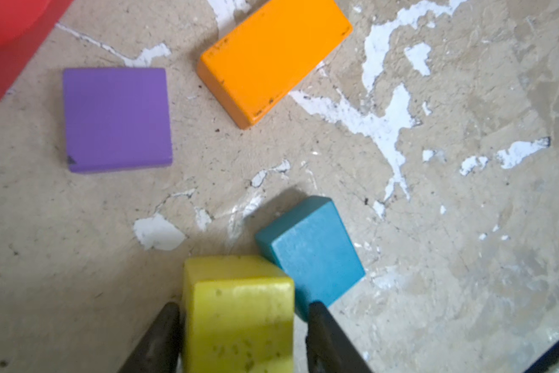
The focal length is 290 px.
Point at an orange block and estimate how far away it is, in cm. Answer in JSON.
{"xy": [273, 47], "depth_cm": 10.5}
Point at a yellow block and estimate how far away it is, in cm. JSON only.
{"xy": [238, 326], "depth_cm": 7.8}
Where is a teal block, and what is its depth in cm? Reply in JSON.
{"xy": [311, 250], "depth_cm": 9.9}
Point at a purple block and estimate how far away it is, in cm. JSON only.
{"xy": [117, 119], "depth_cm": 8.7}
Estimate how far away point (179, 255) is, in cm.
10.3
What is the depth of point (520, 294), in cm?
14.5
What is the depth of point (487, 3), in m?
0.16
